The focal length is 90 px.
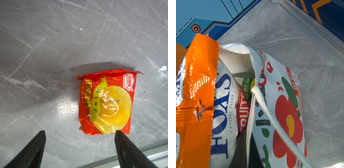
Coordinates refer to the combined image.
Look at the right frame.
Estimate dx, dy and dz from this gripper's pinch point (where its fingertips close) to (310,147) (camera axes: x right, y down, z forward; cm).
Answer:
(15.0, 11.2, 19.0)

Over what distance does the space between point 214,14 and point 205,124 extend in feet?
1.86

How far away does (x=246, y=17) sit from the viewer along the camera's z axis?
0.50m

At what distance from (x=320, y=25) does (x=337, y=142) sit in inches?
15.32

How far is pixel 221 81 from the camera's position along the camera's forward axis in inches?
3.29

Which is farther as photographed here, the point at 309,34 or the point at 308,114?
the point at 309,34

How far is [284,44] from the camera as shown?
1.278ft

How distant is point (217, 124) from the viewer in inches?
2.94

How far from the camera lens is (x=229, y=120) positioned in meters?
0.08

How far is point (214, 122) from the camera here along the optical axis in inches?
2.90

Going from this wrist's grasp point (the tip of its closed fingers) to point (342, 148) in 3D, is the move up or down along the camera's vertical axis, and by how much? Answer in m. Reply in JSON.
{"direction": "down", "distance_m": 0.098}

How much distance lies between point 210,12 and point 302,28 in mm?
434

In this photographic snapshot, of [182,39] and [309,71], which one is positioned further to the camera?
[182,39]

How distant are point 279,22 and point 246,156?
1.571 feet

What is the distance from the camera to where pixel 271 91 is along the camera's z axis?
5.65 inches

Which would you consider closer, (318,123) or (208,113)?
(208,113)

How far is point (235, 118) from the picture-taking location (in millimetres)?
86

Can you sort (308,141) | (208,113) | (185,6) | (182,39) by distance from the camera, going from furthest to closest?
(182,39) → (185,6) → (308,141) → (208,113)

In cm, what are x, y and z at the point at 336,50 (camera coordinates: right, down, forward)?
(24.9, -10.5, 35.3)

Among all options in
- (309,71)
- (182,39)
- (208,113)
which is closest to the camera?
(208,113)

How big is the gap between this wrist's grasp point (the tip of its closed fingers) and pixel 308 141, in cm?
26.4

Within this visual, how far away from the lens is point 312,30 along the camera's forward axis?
0.39 metres

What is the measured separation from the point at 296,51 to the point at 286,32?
0.10 metres

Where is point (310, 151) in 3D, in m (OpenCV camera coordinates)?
(0.133, 0.169, 0.282)

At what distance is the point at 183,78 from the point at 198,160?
5.7 centimetres

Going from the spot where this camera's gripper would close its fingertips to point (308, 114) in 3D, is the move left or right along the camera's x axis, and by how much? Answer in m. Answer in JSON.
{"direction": "right", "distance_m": 0.156}

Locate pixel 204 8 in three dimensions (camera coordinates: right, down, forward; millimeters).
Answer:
(-266, -343, 411)
